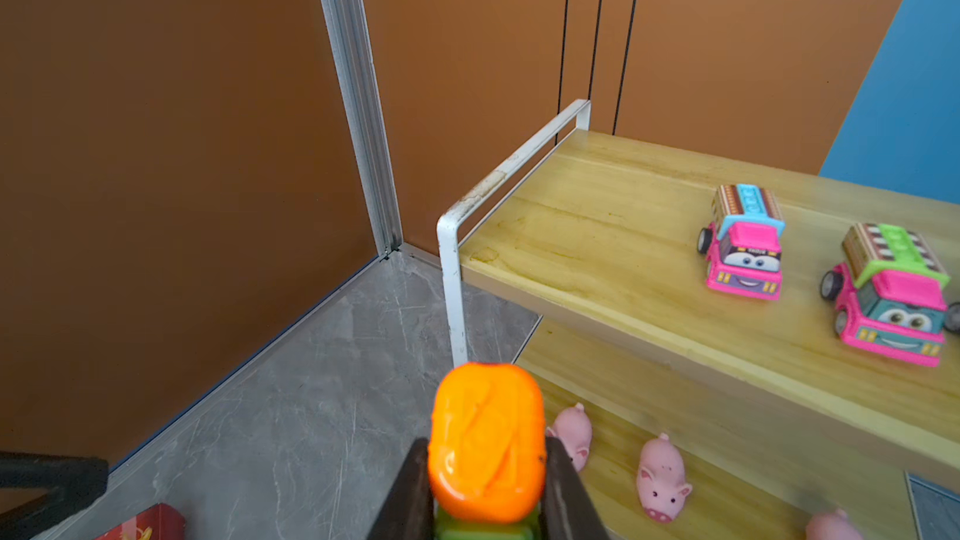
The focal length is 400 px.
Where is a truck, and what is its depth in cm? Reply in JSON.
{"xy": [886, 284], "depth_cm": 15.3}
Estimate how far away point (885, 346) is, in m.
0.155
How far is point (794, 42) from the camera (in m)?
0.349
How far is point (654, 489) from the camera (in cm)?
26.2
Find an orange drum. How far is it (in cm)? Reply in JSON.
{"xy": [487, 418], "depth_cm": 7.4}
